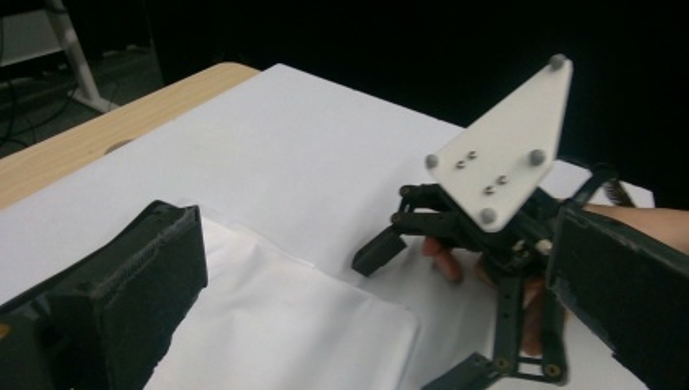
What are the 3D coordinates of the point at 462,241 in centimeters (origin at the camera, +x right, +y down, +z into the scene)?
(7.6, 3.0, 22.7)

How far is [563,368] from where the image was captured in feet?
0.540

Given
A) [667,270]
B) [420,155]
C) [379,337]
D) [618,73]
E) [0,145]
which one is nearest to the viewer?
[667,270]

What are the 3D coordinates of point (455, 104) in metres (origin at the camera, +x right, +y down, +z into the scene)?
(0.327, -0.267, 1.036)

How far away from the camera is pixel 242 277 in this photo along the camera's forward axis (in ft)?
0.795

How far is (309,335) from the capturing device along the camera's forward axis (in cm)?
22.6

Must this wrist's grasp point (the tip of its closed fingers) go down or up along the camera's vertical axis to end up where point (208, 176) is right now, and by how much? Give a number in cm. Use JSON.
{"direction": "up", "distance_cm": 2.5}

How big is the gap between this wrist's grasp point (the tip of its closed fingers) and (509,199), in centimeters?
7.8

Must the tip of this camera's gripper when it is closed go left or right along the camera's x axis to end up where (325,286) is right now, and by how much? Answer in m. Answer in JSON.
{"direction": "left", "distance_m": 0.023}

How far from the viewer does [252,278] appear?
24.2 cm

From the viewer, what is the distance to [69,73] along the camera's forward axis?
5.571ft

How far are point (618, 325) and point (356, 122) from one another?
37.8 centimetres

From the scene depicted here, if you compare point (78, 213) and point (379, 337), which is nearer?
point (379, 337)

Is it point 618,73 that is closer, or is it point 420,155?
point 420,155

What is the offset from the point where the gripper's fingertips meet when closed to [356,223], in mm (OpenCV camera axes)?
(1, 17, 198)

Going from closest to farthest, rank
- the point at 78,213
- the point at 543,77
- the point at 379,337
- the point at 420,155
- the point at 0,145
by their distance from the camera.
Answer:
1. the point at 543,77
2. the point at 379,337
3. the point at 78,213
4. the point at 420,155
5. the point at 0,145

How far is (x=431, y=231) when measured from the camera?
0.784 ft

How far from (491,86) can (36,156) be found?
3.147ft

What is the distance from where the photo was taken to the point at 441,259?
26.0 centimetres

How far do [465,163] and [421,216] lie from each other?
0.073 m

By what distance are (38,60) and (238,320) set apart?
81.63 inches

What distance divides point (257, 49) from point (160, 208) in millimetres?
1307

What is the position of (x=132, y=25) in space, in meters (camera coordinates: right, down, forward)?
(-1.169, -0.939, 1.928)

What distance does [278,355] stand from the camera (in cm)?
21.4

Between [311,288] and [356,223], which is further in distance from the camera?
[356,223]

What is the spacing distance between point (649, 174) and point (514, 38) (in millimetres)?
483

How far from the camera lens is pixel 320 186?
341 mm
